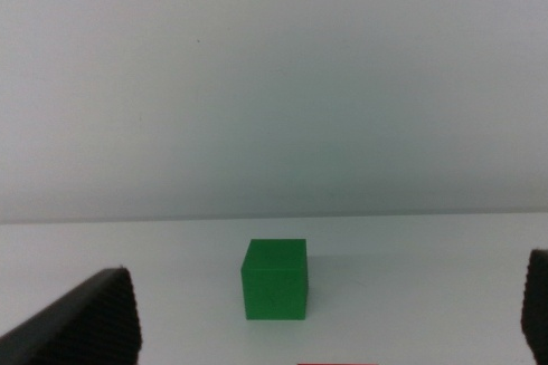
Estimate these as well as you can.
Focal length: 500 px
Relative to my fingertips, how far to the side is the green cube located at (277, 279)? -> 0.035 meters left
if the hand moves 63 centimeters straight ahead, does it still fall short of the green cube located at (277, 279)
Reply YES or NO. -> NO
